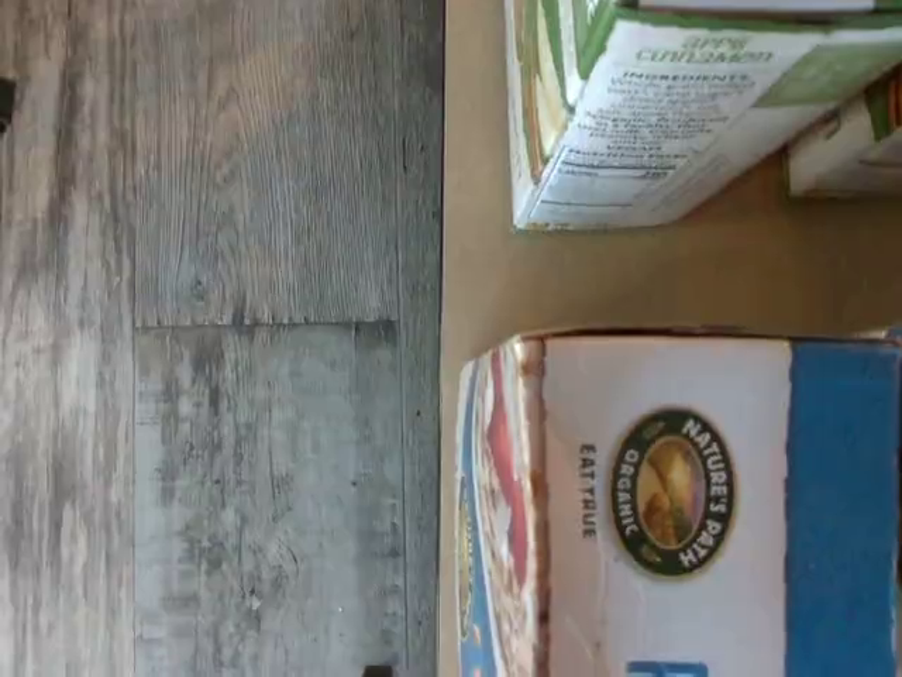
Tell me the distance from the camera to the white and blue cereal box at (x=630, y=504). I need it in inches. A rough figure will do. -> 6 inches.
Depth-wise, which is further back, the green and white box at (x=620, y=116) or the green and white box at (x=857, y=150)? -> The green and white box at (x=857, y=150).
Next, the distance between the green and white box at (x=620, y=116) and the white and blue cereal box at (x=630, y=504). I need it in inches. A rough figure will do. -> 4 inches.
